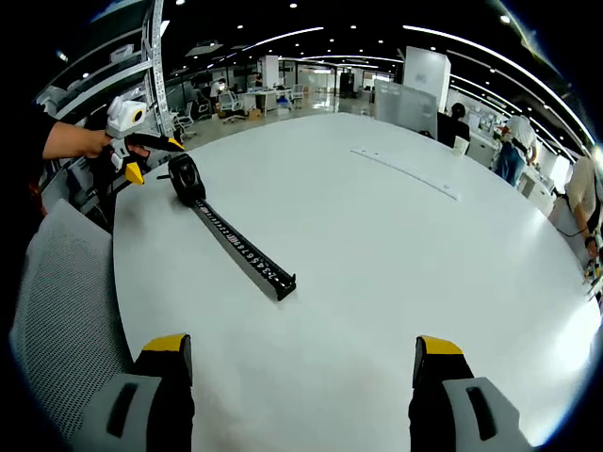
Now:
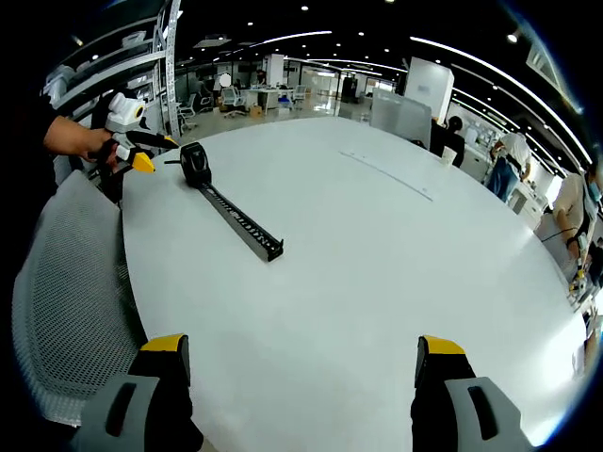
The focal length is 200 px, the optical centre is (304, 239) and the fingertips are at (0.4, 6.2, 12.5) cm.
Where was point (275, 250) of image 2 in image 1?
[286, 286]
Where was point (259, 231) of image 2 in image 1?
[264, 261]
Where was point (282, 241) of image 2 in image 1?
[294, 275]
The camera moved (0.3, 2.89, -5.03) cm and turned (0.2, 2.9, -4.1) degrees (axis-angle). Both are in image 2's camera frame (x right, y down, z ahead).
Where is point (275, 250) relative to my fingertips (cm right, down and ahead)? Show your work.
In image 1: (286, 286)
Lens distortion: small
Corrected for the turn = (286, 286) rotated by (-0.2, -2.9, 4.1) degrees = (272, 285)
Parallax in y = 285 - 250 = 35 px
Pixels from centre = 285 - 239 = 46 px
Depth = (focal length × move down - pixels from centre × move ahead) / parallax = (200 × 2.89 - 46 × (-5.03)) / 35 = (578 - (-231.38)) / 35 = 809.38 / 35 = 23.1 cm
Right of the camera = (x - centre x) × depth / focal length = (275 - 304) × 23.1 / 200 = -3.3 cm
Down from the camera = (y - centre y) × depth / focal length = (250 - 239) × 23.1 / 200 = 1.3 cm
From the fingertips = (right, down, depth) - fingertips = (-3.3, 1.3, 23.1) - (0.4, 6.2, 12.5) = (-3.7, -4.9, 10.6) cm
Between the fingers? no
